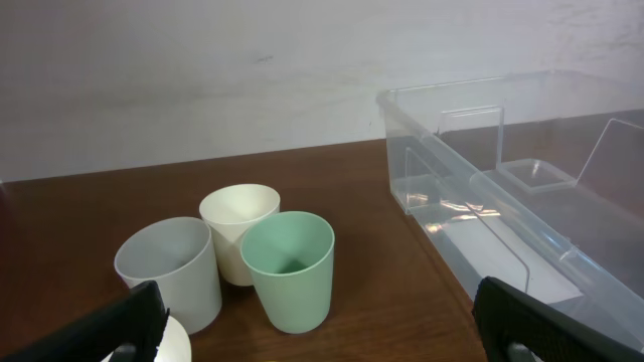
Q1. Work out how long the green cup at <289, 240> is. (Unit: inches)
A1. 4.0

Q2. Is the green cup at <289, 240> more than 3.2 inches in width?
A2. No

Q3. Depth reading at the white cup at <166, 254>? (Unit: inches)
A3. 12.0

